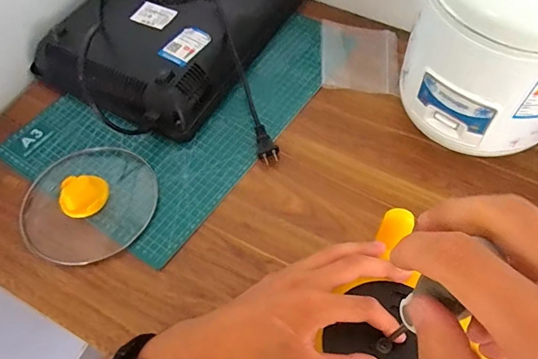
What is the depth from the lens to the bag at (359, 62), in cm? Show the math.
Edges: (321, 57), (397, 57)
Actual size across the view ≈ 11.3 cm
Apparent size = 397 - 321 = 76 px
Focal length ≈ 410 px
Depth = focal length × actual size / apparent size = 410 × 11.3 / 76 = 61.0 cm
